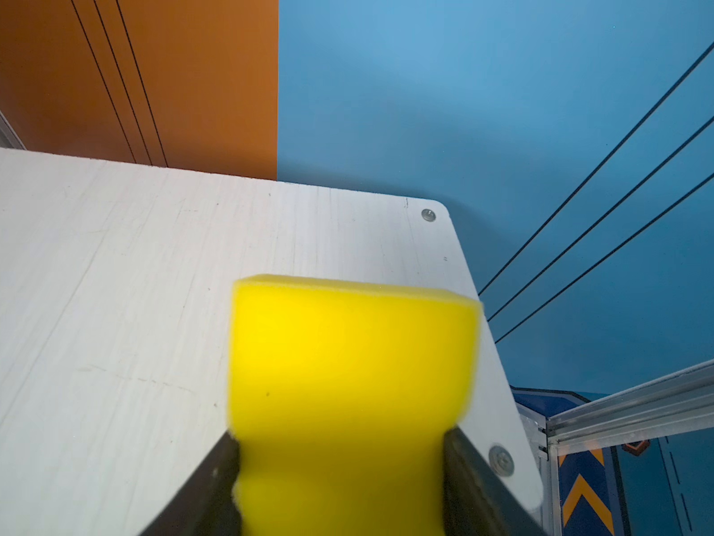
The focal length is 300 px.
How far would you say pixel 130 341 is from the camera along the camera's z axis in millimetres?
144

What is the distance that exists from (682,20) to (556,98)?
72 mm

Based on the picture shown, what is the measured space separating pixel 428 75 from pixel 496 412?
0.830 ft

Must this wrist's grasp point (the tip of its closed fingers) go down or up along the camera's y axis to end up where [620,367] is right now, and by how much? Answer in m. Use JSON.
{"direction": "down", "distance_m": 0.080}

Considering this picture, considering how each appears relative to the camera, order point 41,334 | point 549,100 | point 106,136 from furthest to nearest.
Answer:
point 106,136 → point 549,100 → point 41,334

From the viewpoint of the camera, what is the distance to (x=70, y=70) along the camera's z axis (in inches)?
16.37

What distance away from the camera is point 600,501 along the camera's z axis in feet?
1.51

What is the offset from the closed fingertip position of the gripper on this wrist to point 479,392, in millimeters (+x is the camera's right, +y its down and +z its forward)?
(69, 14, 72)

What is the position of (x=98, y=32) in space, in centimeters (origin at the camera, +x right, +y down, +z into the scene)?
(-31.9, -27.1, 35.6)

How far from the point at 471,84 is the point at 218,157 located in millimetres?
346

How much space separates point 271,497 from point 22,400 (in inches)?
4.75

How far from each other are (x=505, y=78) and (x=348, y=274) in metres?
0.20

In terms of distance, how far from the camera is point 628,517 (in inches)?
16.44

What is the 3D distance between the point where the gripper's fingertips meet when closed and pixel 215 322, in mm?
99

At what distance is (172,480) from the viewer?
0.12m

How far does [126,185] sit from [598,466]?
2.288 ft

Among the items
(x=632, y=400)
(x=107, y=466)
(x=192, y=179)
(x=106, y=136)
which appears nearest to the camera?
(x=107, y=466)

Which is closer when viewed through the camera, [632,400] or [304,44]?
[304,44]

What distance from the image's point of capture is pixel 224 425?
0.435 ft

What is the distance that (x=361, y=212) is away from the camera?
231mm

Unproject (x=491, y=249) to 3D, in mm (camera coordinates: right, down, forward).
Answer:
(163, -21, 370)

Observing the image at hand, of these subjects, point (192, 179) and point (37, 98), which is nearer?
point (192, 179)

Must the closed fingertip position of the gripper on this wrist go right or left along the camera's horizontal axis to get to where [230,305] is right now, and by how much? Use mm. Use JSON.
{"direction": "left", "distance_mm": 69}

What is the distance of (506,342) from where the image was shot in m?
0.48

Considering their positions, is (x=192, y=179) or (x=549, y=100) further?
(x=549, y=100)

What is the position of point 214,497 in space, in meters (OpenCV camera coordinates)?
(-0.032, 0.048, 0.068)

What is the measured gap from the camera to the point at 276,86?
0.32 meters
